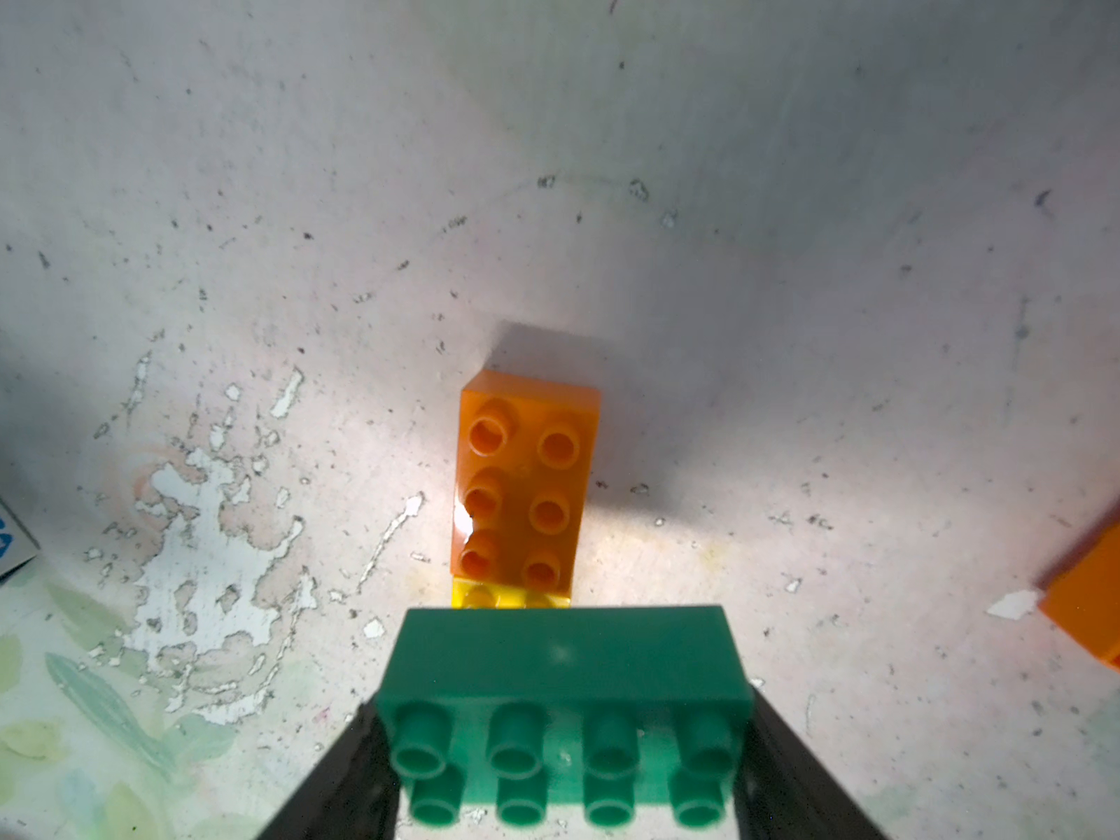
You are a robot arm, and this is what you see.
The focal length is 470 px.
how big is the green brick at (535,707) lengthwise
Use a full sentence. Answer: Measured along its longest side, the green brick at (535,707) is about 0.059 m.
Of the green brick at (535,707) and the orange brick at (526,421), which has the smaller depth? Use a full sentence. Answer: Of the green brick at (535,707) and the orange brick at (526,421), the camera is closer to the green brick.
